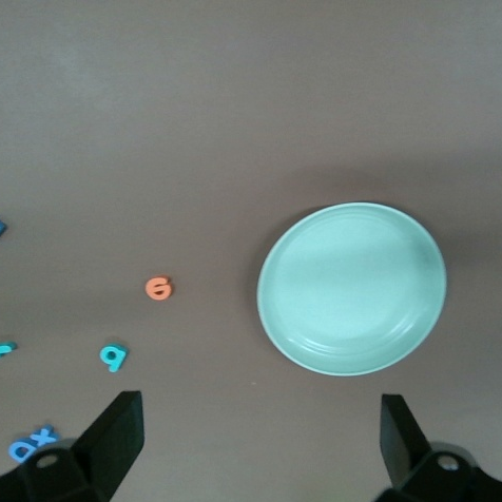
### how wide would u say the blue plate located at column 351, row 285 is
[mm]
197 millimeters

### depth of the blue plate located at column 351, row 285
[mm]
447 millimeters

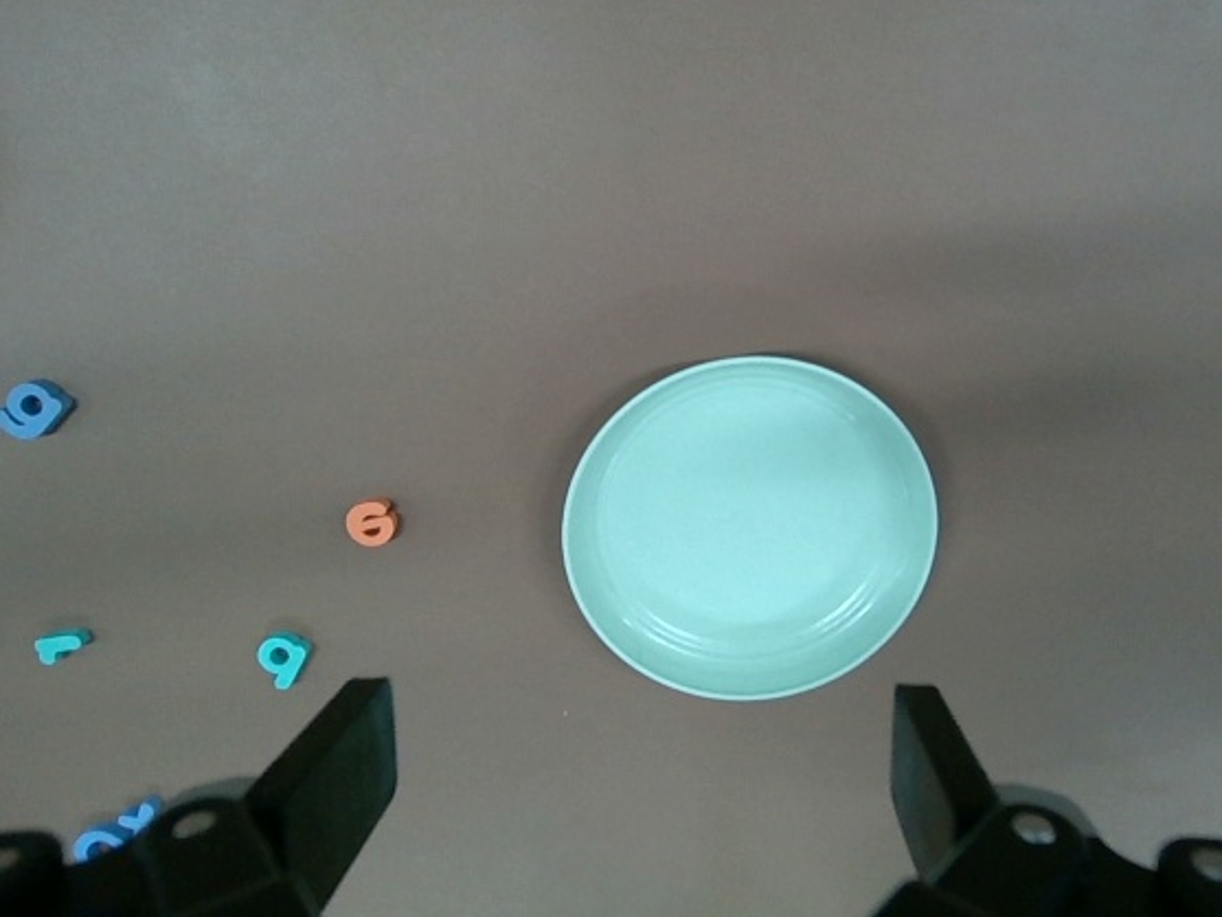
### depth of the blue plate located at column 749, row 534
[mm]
470 millimeters

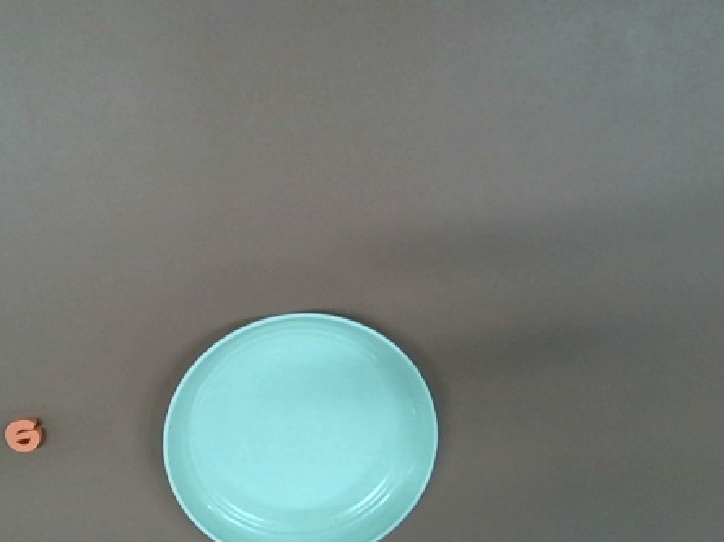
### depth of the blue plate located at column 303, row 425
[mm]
472 millimeters

